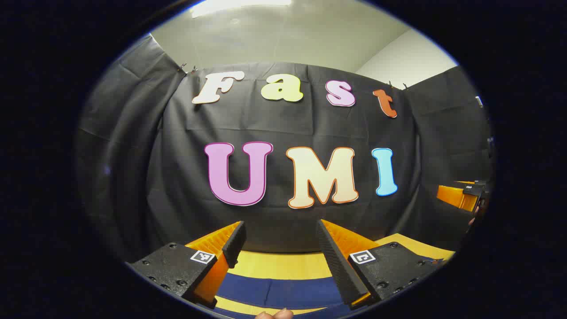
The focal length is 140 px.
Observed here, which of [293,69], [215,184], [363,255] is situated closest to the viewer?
[363,255]

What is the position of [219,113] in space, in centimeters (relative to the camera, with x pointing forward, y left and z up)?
(60.6, 31.0, 27.2)

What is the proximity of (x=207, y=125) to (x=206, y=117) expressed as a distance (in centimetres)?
5.2

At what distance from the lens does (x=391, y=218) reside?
0.593m

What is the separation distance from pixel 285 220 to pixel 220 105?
0.695m

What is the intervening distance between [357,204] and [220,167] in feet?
2.180

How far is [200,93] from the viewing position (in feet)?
2.044

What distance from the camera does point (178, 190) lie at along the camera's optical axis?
56.3 centimetres

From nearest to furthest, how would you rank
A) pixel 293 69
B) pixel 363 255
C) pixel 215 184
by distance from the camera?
pixel 363 255 → pixel 215 184 → pixel 293 69

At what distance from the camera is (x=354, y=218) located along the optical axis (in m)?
0.584

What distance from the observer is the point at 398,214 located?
1.953 feet

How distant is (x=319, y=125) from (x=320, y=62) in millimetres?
1664

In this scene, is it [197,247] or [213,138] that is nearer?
[197,247]

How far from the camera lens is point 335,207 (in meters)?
0.584

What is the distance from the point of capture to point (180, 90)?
597 millimetres

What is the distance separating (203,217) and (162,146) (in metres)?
0.490

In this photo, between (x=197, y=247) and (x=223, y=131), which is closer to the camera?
(x=197, y=247)

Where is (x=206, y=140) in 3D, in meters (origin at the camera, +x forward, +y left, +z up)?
(0.585, 0.360, 0.117)

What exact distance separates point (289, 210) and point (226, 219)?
11.72 inches

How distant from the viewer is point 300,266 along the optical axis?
45.0 cm

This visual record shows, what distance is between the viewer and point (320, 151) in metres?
0.600

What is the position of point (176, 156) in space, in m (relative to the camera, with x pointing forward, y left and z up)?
(0.572, 0.547, 0.033)

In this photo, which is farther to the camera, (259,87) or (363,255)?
(259,87)
